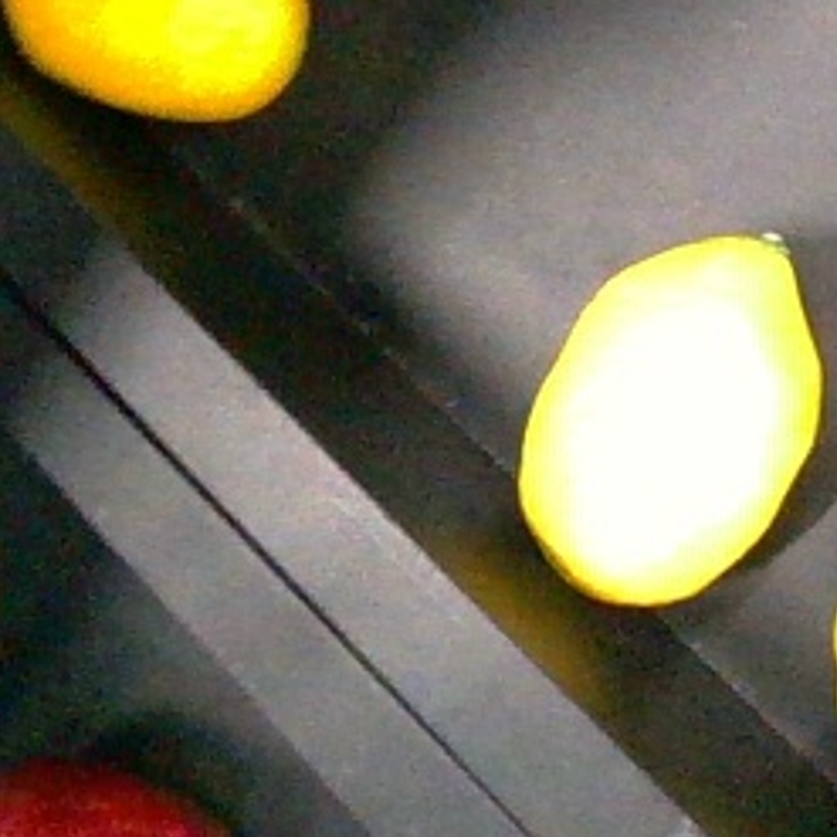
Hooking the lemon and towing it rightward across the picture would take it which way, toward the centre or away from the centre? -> away from the centre
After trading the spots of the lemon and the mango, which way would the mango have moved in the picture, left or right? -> right
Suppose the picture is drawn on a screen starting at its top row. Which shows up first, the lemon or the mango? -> the mango
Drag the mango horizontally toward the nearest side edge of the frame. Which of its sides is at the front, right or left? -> left
